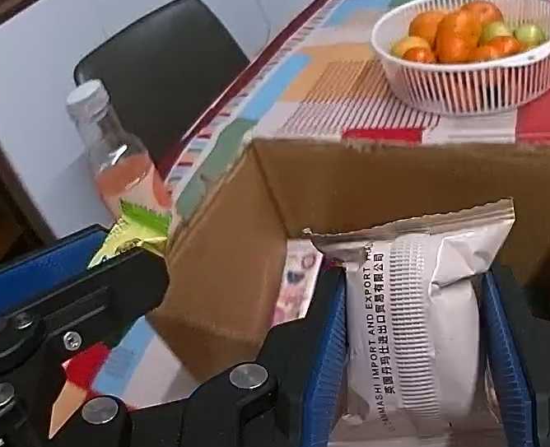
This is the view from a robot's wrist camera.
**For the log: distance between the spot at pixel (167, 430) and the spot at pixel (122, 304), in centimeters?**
6.2 centimeters

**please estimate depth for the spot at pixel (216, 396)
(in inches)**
3.1 inches

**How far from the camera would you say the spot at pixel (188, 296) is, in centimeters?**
30.1 centimeters

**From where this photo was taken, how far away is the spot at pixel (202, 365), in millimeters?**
275 millimeters

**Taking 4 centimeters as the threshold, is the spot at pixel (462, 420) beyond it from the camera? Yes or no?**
Yes

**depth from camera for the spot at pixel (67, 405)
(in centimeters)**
42.2 centimeters

